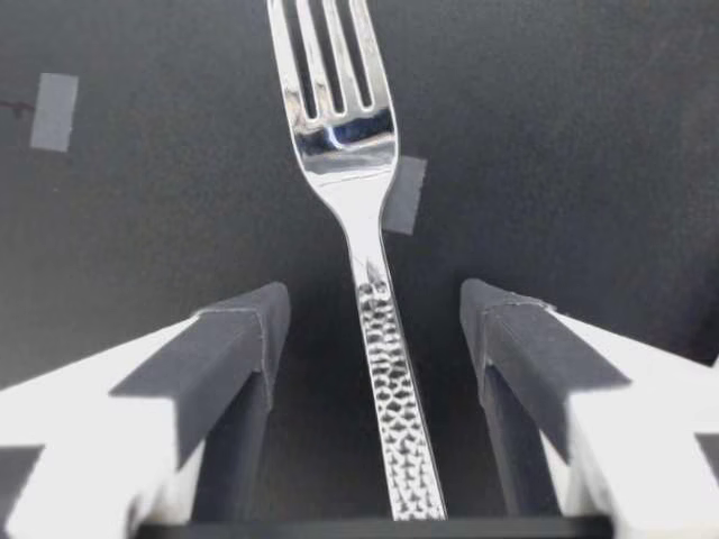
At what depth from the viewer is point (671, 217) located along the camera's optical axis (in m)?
0.155

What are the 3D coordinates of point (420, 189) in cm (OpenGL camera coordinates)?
(0.9, 1.7, -15.7)

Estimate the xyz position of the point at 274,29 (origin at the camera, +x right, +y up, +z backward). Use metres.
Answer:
(-0.023, 0.052, -0.157)

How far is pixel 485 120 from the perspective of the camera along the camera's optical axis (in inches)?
6.13

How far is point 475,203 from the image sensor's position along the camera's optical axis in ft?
0.514

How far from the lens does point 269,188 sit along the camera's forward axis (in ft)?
0.521

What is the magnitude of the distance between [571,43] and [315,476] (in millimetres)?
111

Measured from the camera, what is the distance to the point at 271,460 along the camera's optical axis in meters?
0.163

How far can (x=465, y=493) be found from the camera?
159mm

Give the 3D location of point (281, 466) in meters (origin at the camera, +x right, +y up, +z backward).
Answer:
(-0.023, -0.046, -0.163)

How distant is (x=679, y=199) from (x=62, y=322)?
0.140 m

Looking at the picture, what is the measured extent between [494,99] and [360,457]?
0.085 m

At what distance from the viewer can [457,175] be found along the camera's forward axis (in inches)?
6.16

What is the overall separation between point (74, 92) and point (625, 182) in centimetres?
12.3

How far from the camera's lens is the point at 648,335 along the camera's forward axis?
0.513ft

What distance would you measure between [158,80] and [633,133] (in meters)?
0.104

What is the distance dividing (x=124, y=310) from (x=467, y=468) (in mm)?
85

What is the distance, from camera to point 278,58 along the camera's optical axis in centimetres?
15.7
